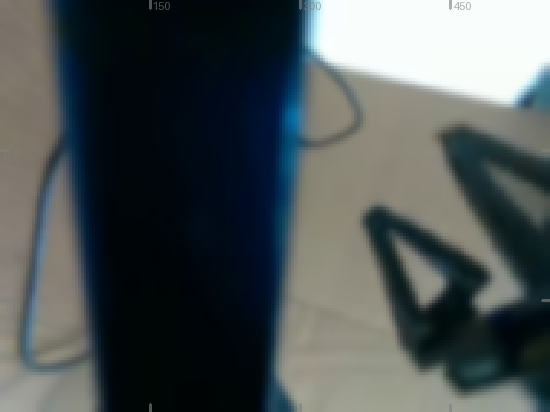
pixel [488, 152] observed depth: 26 cm.
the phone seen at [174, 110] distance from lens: 5 cm.
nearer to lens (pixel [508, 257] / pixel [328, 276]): Pixel [508, 257].
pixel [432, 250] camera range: 33 cm.
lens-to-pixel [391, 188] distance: 95 cm.
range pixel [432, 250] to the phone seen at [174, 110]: 30 cm.
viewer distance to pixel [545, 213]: 26 cm.
